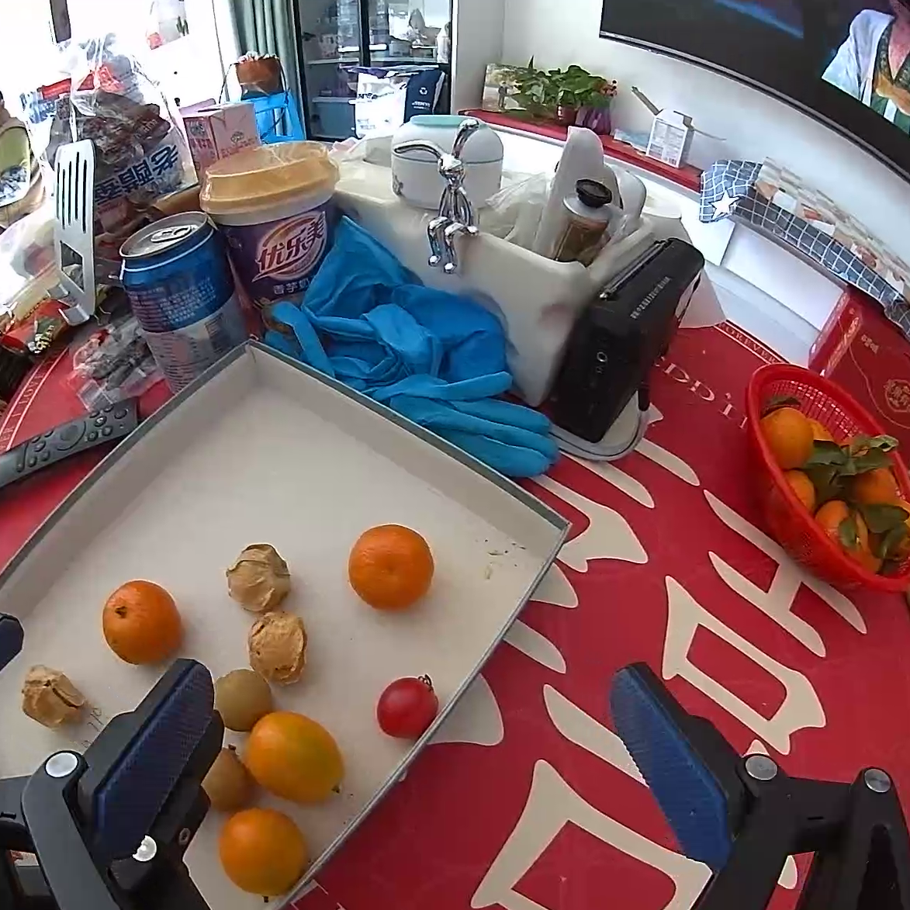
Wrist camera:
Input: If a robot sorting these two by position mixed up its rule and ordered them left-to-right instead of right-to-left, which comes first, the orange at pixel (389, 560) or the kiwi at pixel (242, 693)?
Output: the kiwi
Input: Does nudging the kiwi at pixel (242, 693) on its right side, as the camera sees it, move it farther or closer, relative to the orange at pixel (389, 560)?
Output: farther
